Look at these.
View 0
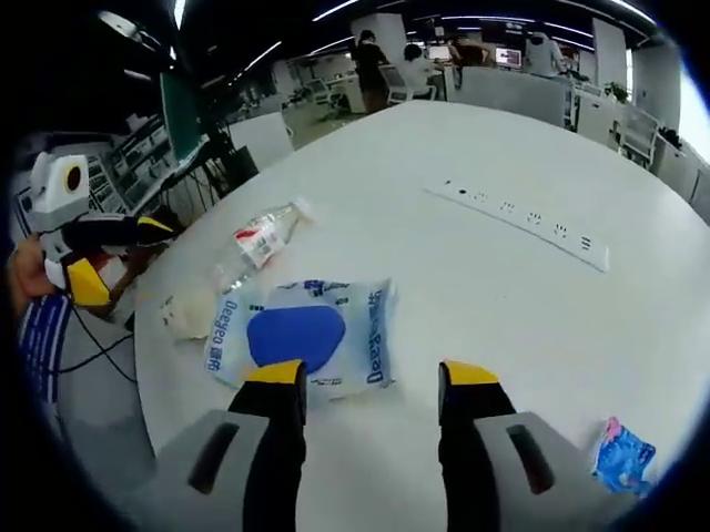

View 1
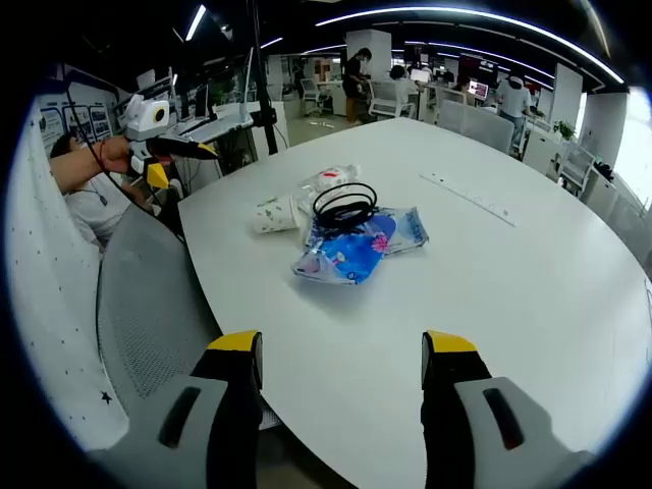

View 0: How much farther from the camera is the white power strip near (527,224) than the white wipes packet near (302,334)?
0.040 meters
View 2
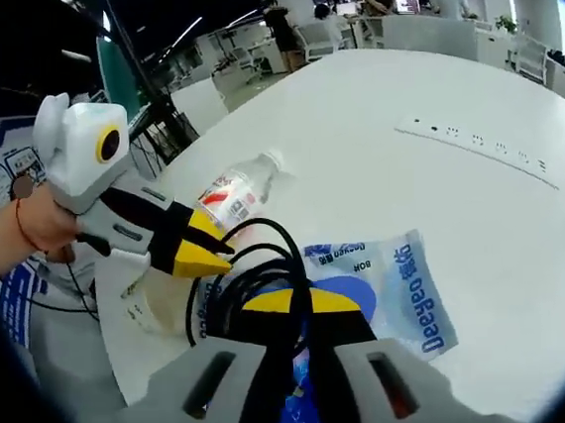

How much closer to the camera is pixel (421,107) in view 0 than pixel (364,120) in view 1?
2.757 meters
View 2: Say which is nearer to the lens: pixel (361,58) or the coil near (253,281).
The coil near (253,281)
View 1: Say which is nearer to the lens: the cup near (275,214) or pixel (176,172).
The cup near (275,214)
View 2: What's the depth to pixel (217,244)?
0.172 meters
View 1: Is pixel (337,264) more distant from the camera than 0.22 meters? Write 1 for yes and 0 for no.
1
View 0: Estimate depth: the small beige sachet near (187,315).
0.206 meters
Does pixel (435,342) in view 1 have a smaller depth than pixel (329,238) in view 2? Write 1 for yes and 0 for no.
1
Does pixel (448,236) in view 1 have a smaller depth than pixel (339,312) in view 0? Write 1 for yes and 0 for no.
0
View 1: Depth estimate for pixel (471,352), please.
0.074 meters
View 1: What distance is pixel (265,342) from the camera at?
0.250 meters
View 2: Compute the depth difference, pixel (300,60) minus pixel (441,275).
2.631 meters
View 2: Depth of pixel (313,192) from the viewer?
0.238 meters
